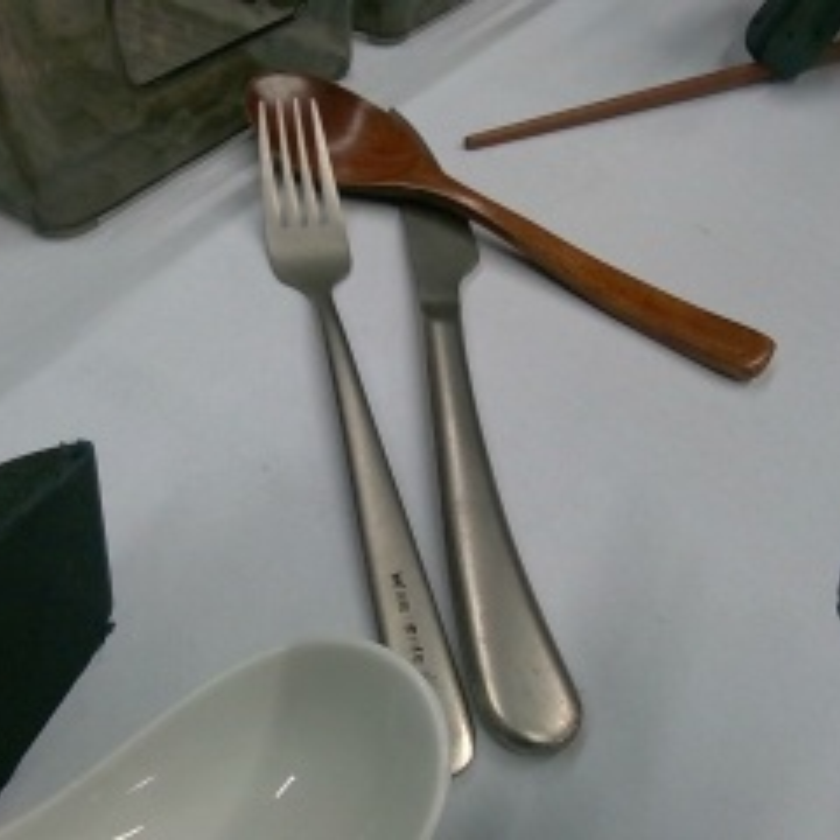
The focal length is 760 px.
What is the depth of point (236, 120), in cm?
25.8
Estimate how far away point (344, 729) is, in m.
0.12
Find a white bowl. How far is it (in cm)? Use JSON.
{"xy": [299, 750], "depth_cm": 12.3}
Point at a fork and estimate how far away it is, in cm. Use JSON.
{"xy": [299, 201], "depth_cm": 22.9}
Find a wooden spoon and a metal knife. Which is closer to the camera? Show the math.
Wooden spoon: pixel (386, 166), depth ≈ 23.9 cm
Metal knife: pixel (523, 687), depth ≈ 13.8 cm
Compare the depths: 13.8 < 23.9
Answer: metal knife
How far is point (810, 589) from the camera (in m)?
0.16
